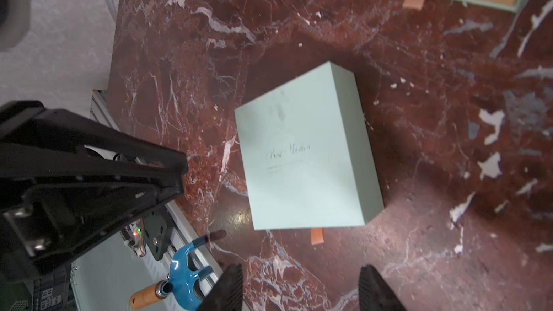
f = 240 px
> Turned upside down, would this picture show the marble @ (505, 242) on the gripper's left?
Yes
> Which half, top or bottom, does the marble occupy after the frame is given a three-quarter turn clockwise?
Top
